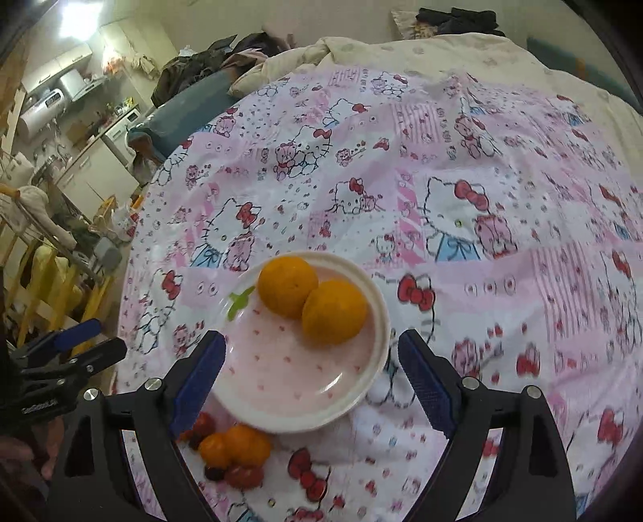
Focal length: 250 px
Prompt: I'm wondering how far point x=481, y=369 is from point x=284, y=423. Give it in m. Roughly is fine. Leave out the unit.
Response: 0.18

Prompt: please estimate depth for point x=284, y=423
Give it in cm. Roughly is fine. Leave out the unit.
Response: 18

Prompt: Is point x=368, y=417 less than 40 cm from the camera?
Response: Yes.

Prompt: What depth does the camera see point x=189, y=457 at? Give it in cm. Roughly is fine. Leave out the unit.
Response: 20

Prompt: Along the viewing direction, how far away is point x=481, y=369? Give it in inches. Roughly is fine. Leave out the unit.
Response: 7

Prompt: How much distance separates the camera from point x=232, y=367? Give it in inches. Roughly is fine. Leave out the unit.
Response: 10

